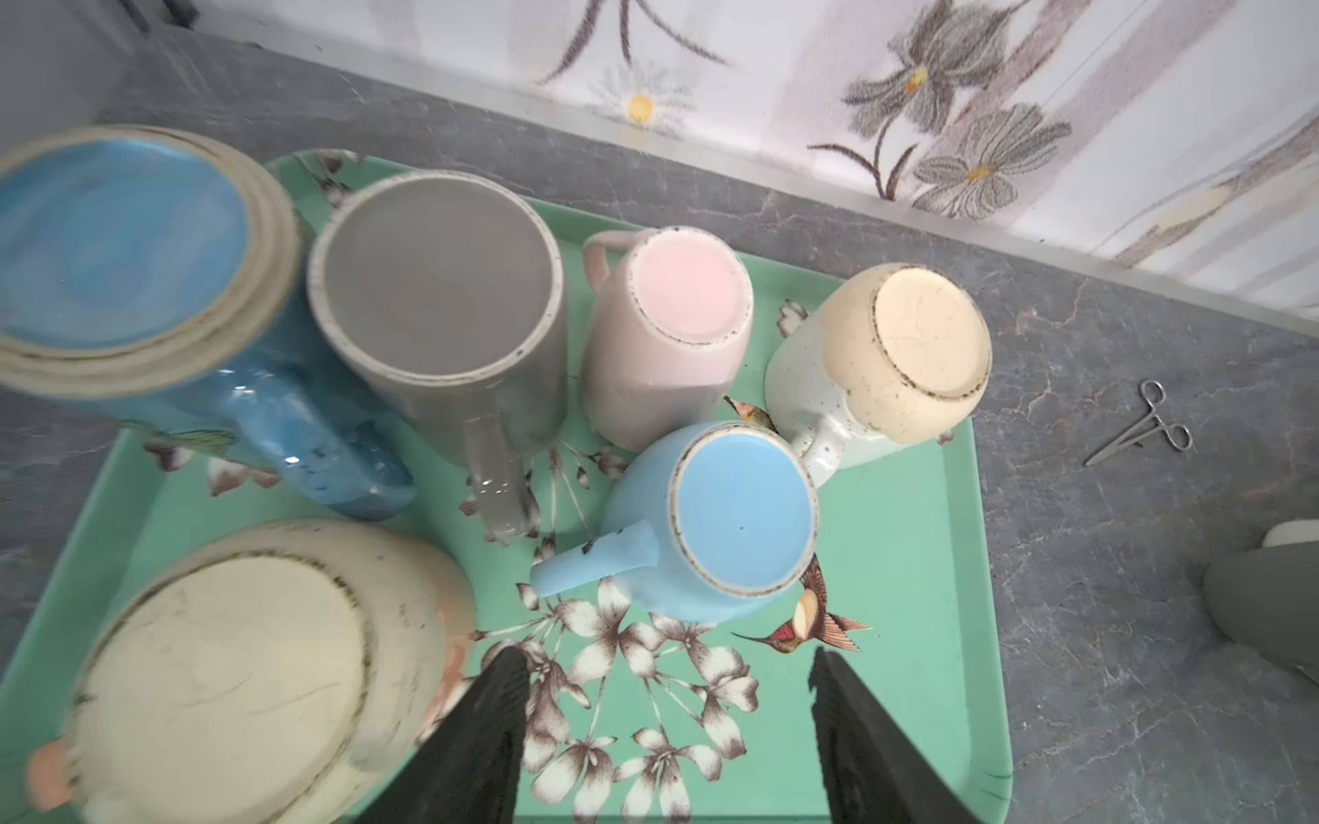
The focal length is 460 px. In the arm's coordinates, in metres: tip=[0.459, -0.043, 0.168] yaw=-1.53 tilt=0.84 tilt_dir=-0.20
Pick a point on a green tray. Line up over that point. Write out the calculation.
Green tray: at (904, 562)
Where the gripper would land: (594, 620)
Offset right in the image ≈ 0.188 m
Offset up in the image ≈ 0.026 m
Image right, in the arm's axes = (cos(yaw), sin(yaw)) = (cos(-1.53), sin(-1.53)) = (0.041, -0.999)
Image up, in the arm's axes = (-sin(yaw), cos(yaw)) = (0.999, 0.041)
Move = offset right × image right + offset up × image up = 0.188 × (0.041, -0.999) + 0.026 × (0.999, 0.041) = (0.034, -0.187) m
Goal = tip + move = (0.459, -0.043) + (0.034, -0.187) = (0.493, -0.230) m
Length of the move = √(0.034² + (-0.187)²) = 0.190 m
Lined up already (within 0.02 m)? 0.190 ≥ 0.02, so no
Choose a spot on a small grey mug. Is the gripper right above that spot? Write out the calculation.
Small grey mug: at (437, 267)
Where the gripper would land: (594, 620)
Offset right in the image ≈ -0.068 m
Offset up in the image ≈ 0.106 m
Image right, in the arm's axes = (cos(yaw), sin(yaw)) = (cos(-1.53), sin(-1.53)) = (0.041, -0.999)
Image up, in the arm's axes = (-sin(yaw), cos(yaw)) = (0.999, 0.041)
Move = offset right × image right + offset up × image up = -0.068 × (0.041, -0.999) + 0.106 × (0.999, 0.041) = (0.103, 0.072) m
Goal = tip + move = (0.459, -0.043) + (0.103, 0.072) = (0.562, 0.029) m
Length of the move = √(0.103² + 0.072²) = 0.126 m
Lined up (within 0.02 m)? 0.126 ≥ 0.02, so no
